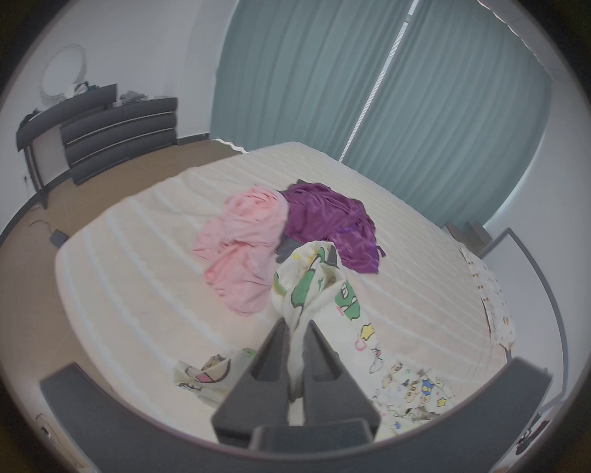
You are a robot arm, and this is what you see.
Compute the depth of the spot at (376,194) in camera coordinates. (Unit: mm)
903mm
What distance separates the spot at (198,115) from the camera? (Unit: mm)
1394mm
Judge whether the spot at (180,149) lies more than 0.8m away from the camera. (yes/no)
Yes
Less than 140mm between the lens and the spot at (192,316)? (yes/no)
No
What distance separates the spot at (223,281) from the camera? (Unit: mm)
241mm
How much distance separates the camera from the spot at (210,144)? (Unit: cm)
158.6cm
